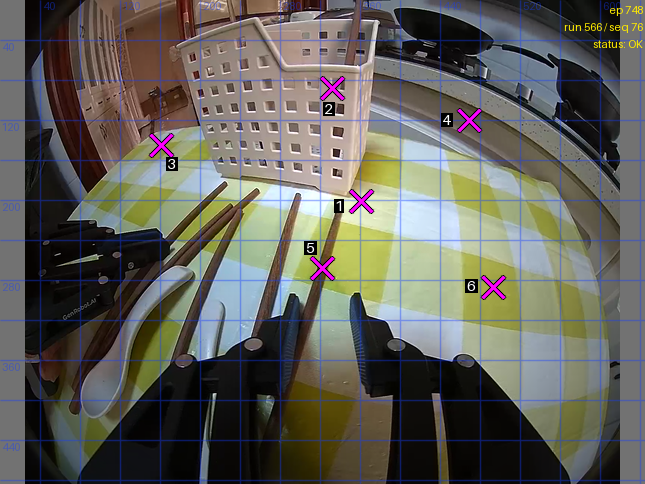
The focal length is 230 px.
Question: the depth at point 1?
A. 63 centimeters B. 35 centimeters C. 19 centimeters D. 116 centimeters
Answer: C.

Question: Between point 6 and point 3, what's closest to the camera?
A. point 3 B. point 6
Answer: B.

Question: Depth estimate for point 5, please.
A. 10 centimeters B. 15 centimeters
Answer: B.

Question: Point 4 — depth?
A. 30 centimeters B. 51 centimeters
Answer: A.

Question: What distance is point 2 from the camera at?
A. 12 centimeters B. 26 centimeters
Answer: A.

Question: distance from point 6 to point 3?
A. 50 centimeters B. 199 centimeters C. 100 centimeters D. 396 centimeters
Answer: A.

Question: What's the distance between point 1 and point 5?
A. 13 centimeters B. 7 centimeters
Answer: B.

